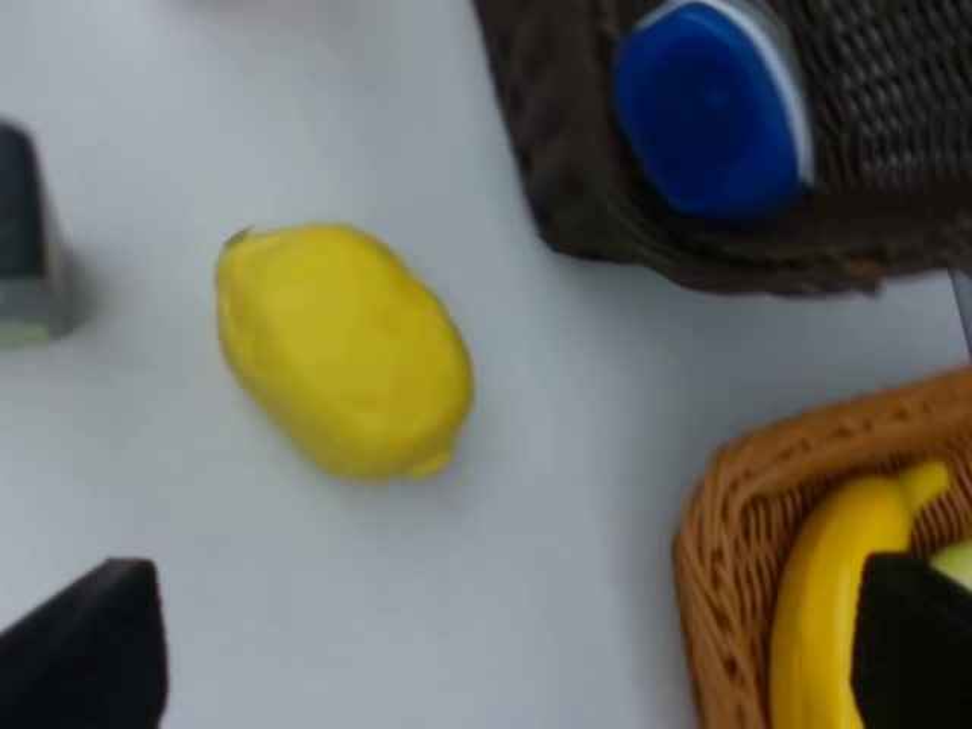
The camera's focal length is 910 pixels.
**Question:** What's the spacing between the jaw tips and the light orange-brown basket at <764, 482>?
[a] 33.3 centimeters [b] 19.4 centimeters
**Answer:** [b] 19.4 centimeters

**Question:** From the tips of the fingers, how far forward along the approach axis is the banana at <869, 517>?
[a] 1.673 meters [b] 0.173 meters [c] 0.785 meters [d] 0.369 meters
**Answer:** [b] 0.173 meters

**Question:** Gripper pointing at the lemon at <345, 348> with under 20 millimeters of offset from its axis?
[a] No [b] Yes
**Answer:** [a] No

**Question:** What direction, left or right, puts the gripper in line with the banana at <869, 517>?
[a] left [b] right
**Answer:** [b] right

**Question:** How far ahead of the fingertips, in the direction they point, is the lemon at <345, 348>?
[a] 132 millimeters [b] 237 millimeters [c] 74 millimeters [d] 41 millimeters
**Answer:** [a] 132 millimeters

